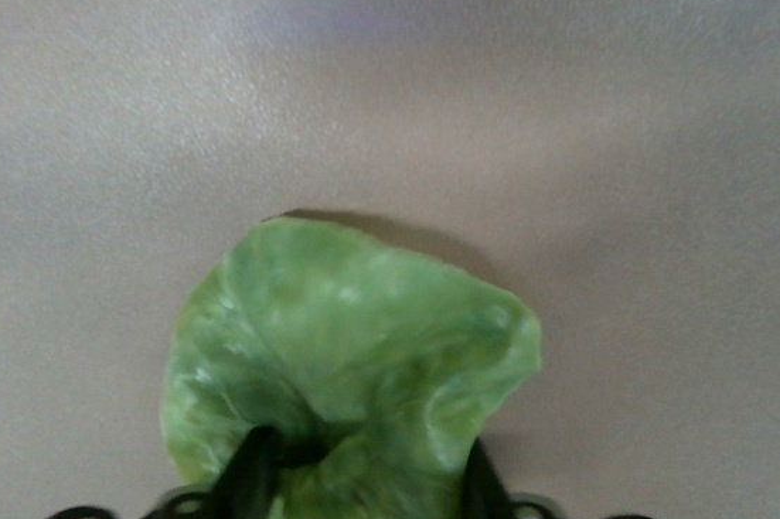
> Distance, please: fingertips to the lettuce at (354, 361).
About 0.057 m.
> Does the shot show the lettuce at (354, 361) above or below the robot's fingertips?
Above.
